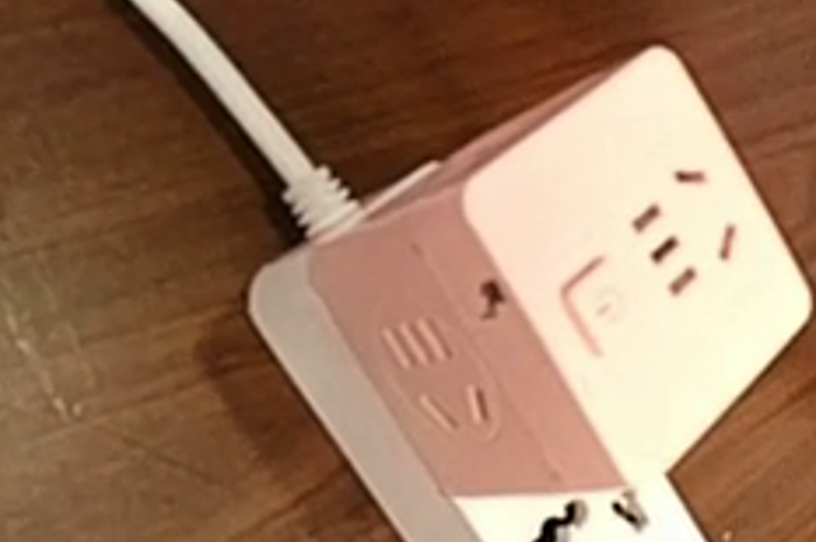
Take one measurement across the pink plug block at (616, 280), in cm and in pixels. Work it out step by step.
Actual size ≈ 7.9 cm
Edge pixels: (394, 410), (757, 198)
Size in pixels = √((757 - 394)² + (410 - 198)²) = 420 px
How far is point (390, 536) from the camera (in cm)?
25.6
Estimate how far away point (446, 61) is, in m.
0.298
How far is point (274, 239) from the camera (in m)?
0.265
